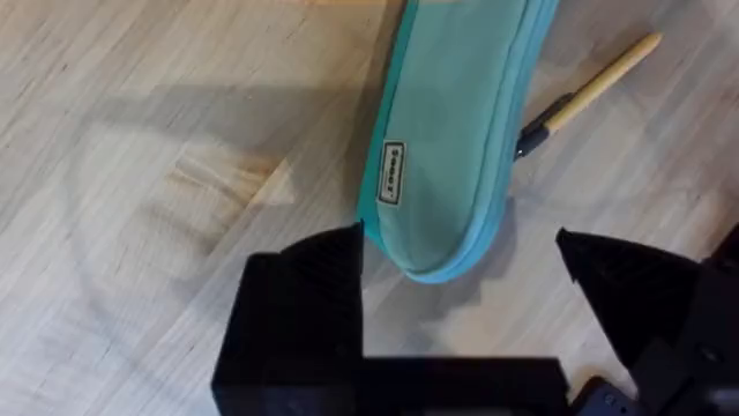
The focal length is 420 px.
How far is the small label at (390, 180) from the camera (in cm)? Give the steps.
Real span ≈ 3.3 cm
Opposite edges: (388, 203), (394, 141)
Span in pixels = √((394 − 388)² + (203 − 141)²) = 62 px
Depth = focal length × real span / span in pixels = 420 × 3.3 / 62 = 22.4 cm
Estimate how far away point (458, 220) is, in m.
0.190
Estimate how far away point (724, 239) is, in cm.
35.0
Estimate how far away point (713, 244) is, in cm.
34.8
